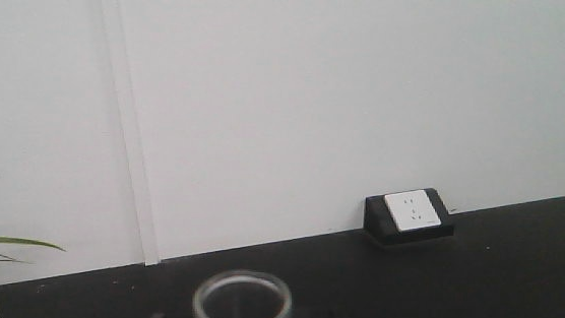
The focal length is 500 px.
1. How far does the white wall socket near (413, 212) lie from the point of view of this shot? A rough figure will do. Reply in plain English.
About 38 in.
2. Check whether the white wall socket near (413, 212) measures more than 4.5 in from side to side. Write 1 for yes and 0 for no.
0
